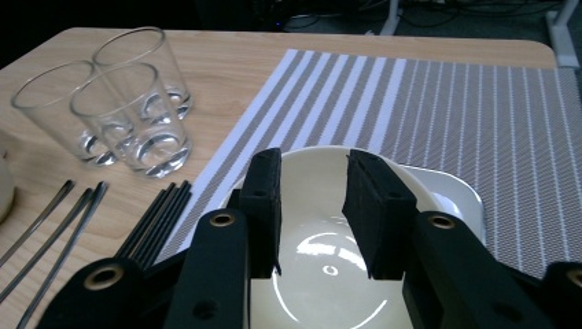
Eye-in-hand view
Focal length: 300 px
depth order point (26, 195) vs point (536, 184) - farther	Point (26, 195).
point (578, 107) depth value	10.1 in.
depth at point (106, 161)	12.2 in.
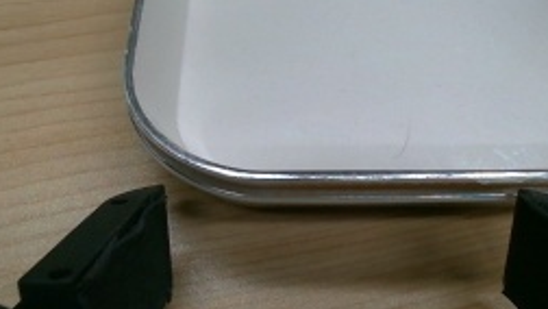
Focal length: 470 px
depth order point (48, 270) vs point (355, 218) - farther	Point (355, 218).
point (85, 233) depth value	2.8 in.
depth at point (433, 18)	5.7 in.
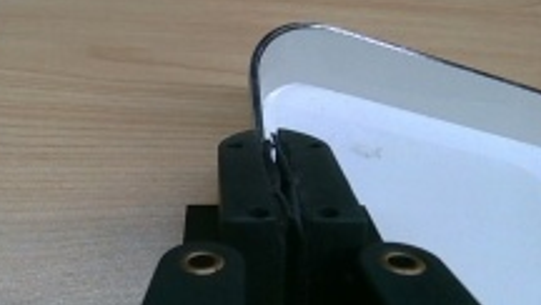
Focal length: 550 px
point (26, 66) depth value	7.0 in.
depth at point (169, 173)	6.7 in.
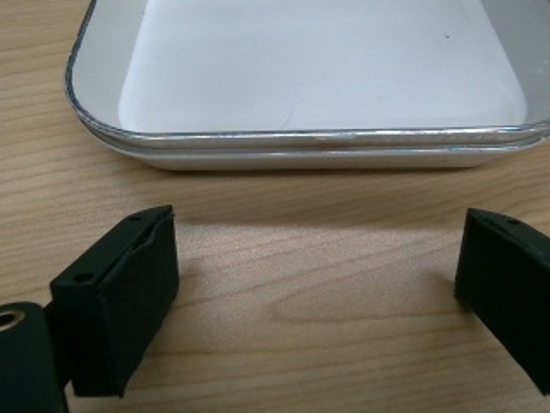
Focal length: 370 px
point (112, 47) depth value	5.2 in.
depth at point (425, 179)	4.7 in.
